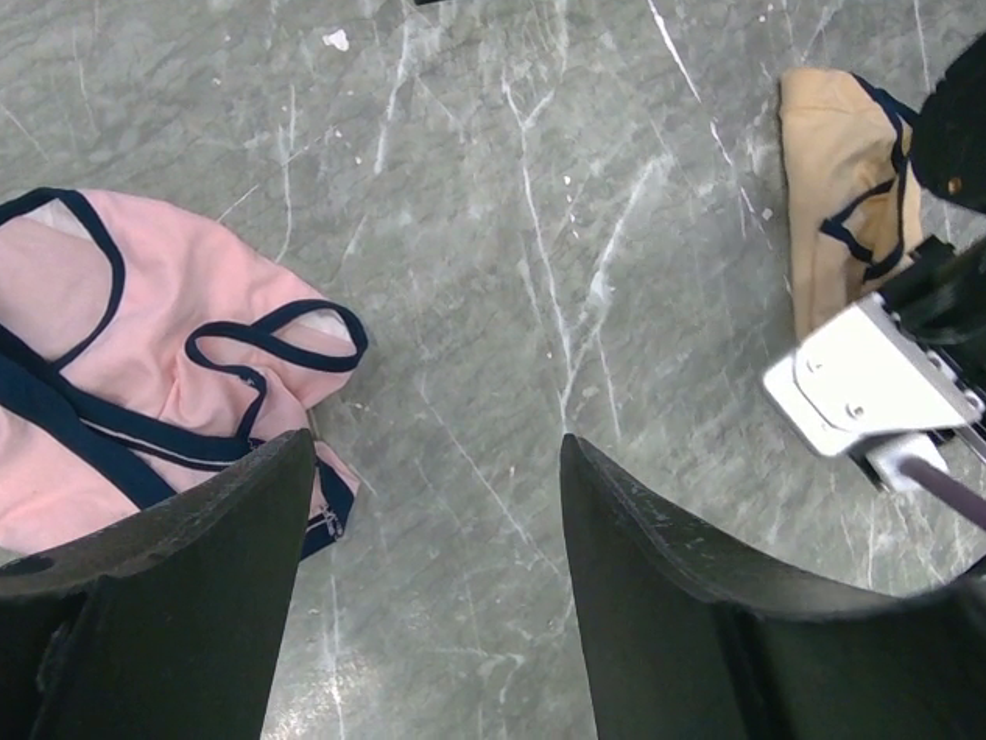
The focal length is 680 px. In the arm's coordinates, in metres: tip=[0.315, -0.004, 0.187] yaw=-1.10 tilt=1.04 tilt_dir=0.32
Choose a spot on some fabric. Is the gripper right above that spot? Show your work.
Fabric: pixel (855, 198)
Going straight down, the gripper lands at: (356, 453)
Gap right in the picture ≈ 0.282 m
Gap up in the picture ≈ 0.150 m
Picture right, in the arm's axes = (cos(yaw), sin(yaw)) = (cos(-1.10), sin(-1.10)) = (0.454, -0.891)
Picture up, in the arm's axes = (-sin(yaw), cos(yaw)) = (0.891, 0.454)
Move = gap right × picture right + gap up × picture up = 0.282 × (0.454, -0.891) + 0.150 × (0.891, 0.454) = (0.262, -0.183) m
New position = tip + move = (0.315, -0.004) + (0.262, -0.183) = (0.577, -0.187) m
Length of the move = √(0.262² + (-0.183)²) = 0.320 m
Lined up (within 0.02 m)? 0.320 ≥ 0.02, so no
